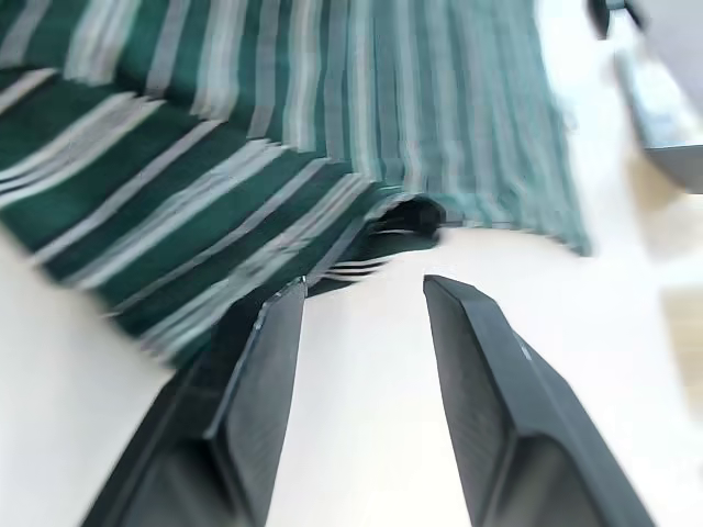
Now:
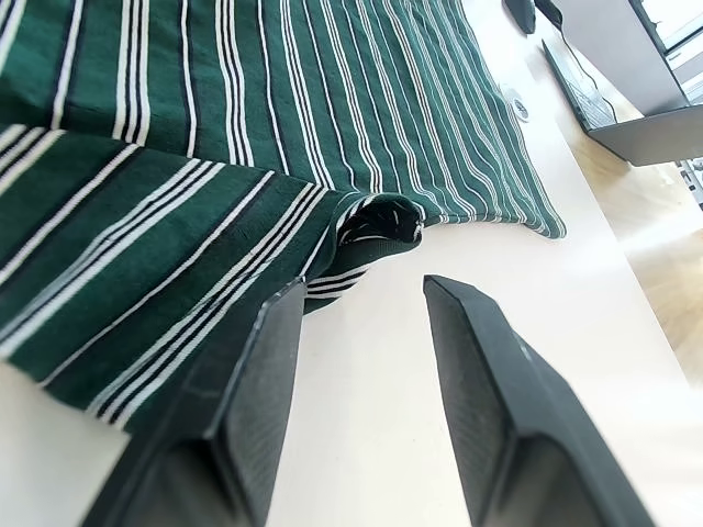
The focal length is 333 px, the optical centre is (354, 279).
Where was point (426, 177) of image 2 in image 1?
[463, 179]
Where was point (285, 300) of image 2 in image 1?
on the gripper
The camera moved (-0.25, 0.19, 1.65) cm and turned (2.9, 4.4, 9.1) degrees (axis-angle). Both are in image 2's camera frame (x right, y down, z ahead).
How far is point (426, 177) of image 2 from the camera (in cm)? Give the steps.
Same point in image 1: (463, 179)
Lens distortion: small
With the camera's turn undone = (463, 179) rotated by (-2.9, -4.4, -9.1) degrees = (419, 185)
Shift in y = 185 - 177 = 8 px, too small to triangulate
Depth ~ 23.0 cm
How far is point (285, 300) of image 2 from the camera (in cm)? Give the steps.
Same point in image 1: it moves with the camera, so can't triangulate
Depth ~ 8.3 cm
